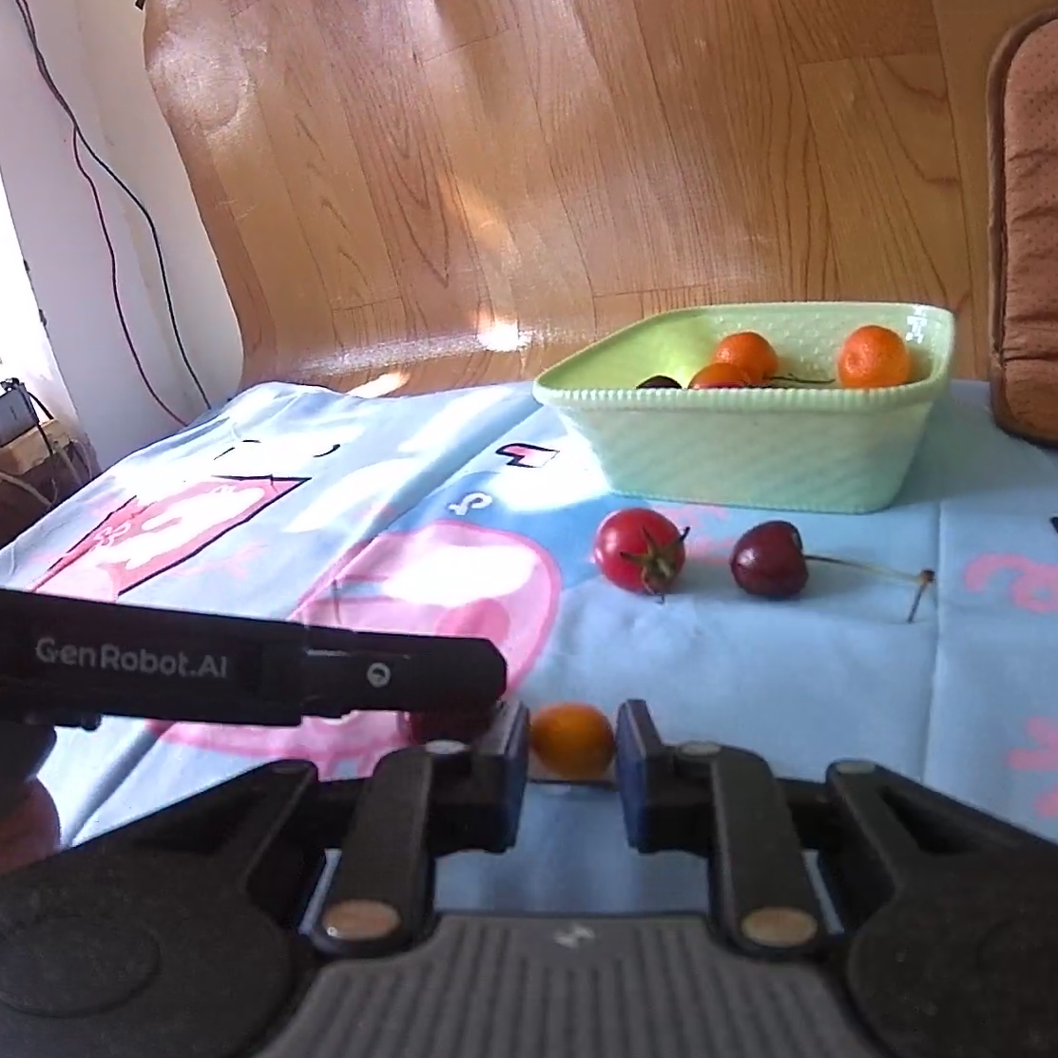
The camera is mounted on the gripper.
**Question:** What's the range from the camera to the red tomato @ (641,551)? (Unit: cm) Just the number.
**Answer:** 22.7

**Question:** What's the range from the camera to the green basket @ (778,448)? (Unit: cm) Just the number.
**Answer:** 24.8

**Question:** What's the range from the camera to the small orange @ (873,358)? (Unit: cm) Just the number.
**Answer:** 32.2

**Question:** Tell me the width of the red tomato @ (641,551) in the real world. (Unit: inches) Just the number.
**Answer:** 1.2

